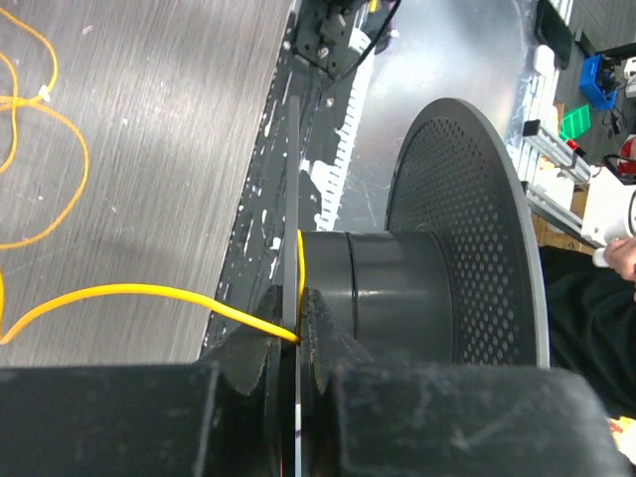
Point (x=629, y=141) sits 128.4 in from the camera.
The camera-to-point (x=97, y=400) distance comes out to 1.2 in.
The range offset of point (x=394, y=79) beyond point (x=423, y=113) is 15.1 in.
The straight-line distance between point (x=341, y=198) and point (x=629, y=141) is 142.3 in.
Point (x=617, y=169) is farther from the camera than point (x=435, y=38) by 103.2 in.
